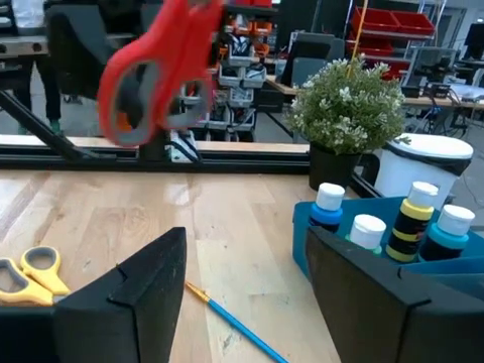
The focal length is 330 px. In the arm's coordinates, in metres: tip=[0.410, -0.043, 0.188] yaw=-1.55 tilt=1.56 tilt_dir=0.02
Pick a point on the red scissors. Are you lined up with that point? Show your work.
Red scissors: pixel (172, 46)
Where the gripper would land if lowered straight down: below the picture
Offset right in the picture: about -0.035 m
Offset up in the picture: about 0.076 m
Picture right, in the arm's axes = (cos(yaw), sin(yaw)) = (cos(-1.55), sin(-1.55)) = (0.021, -1.000)
Picture up, in the arm's axes = (-sin(yaw), cos(yaw)) = (1.000, 0.021)
Move = offset right * picture right + offset up * picture up = -0.035 * (0.021, -1.000) + 0.076 * (1.000, 0.021) = (0.075, 0.037) m
New position = tip + move = (0.410, -0.043) + (0.075, 0.037) = (0.485, -0.006) m
Distance to move = sqrt(0.075^2 + 0.037^2) = 0.084 m
Lined up (within 0.02 m)? 0.084 >= 0.02, so no
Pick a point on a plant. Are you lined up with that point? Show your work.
Plant: pixel (347, 117)
Where the gripper would land if lowered straight down: below the picture
Offset right in the picture: about 0.182 m
Offset up in the picture: about 0.379 m
Picture right, in the arm's axes = (cos(yaw), sin(yaw)) = (cos(-1.55), sin(-1.55)) = (0.021, -1.000)
Picture up, in the arm's axes = (-sin(yaw), cos(yaw)) = (1.000, 0.021)
Move = offset right * picture right + offset up * picture up = 0.182 * (0.021, -1.000) + 0.379 * (1.000, 0.021) = (0.383, -0.174) m
New position = tip + move = (0.410, -0.043) + (0.383, -0.174) = (0.793, -0.217) m
Distance to move = sqrt(0.383^2 + (-0.174)^2) = 0.421 m
Lined up (within 0.02 m)? 0.421 >= 0.02, so no
